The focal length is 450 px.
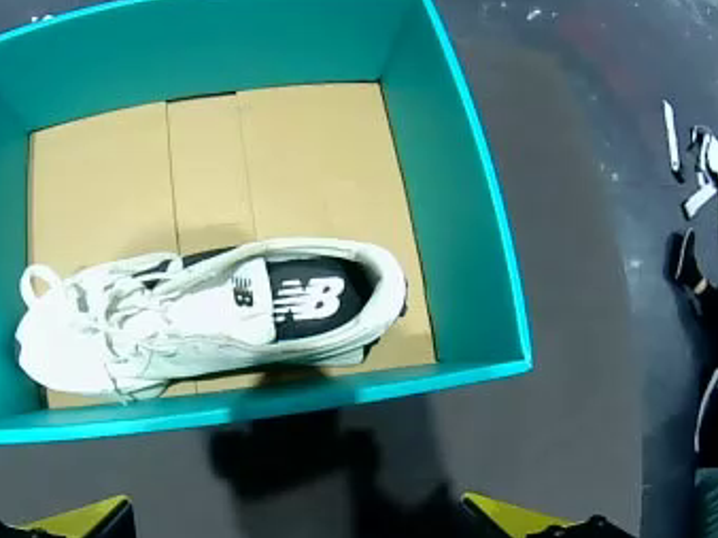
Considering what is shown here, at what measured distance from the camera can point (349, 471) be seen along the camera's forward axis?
358 millimetres

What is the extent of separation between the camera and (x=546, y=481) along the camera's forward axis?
40.2 centimetres

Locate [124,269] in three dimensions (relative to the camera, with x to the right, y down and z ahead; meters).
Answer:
(-0.162, -0.004, 0.284)

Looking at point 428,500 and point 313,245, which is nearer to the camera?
point 313,245

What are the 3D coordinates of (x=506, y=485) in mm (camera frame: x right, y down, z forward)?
(152, 205, 390)

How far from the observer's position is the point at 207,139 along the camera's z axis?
0.387 m

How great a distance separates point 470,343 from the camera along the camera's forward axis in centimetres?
33.2

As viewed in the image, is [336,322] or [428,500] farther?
[428,500]

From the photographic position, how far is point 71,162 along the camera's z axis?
13.84 inches

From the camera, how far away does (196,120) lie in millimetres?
388

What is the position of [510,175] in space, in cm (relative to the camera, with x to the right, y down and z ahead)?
(16.5, -10.5, 46.6)

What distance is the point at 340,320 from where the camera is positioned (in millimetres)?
327

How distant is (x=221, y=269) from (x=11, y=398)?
0.198 metres

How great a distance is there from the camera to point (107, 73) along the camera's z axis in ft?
1.048

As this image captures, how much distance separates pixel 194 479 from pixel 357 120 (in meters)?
0.361

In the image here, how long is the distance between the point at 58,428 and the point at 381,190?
32.8 cm

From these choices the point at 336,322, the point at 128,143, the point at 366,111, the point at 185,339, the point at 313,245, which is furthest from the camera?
the point at 366,111

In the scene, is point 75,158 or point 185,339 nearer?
point 185,339

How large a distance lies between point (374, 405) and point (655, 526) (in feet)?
5.520

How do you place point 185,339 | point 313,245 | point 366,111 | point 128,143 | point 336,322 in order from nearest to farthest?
point 185,339
point 313,245
point 336,322
point 128,143
point 366,111

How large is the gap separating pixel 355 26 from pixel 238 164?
6.38 inches

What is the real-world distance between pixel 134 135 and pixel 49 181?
9.2 cm

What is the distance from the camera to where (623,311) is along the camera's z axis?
1.550ft
